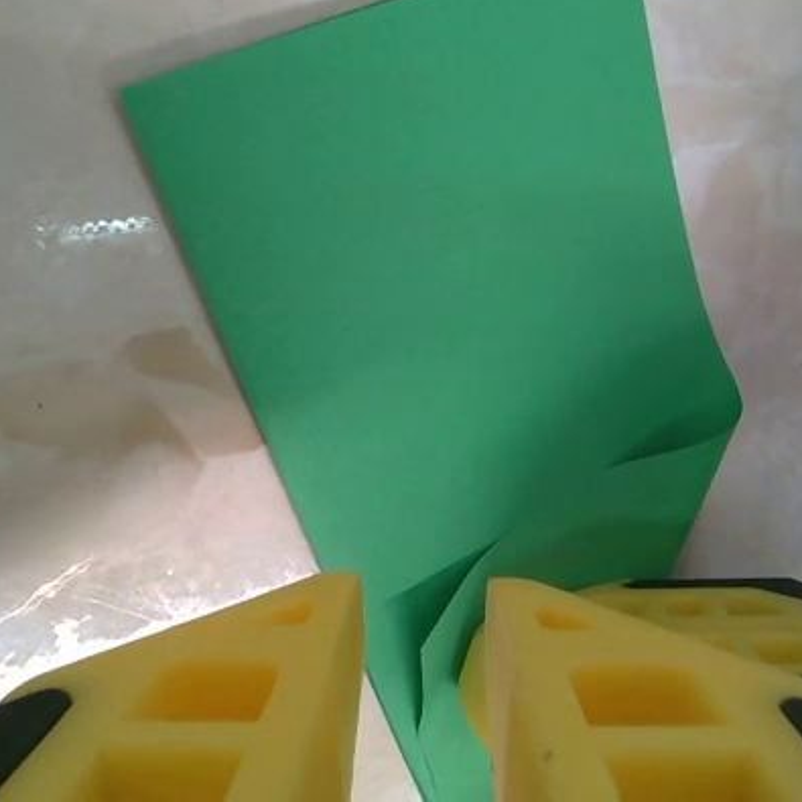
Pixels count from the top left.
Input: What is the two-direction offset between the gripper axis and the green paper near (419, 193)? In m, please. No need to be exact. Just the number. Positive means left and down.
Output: (0.00, -0.03)
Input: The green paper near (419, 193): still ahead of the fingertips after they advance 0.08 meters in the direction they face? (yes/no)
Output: No
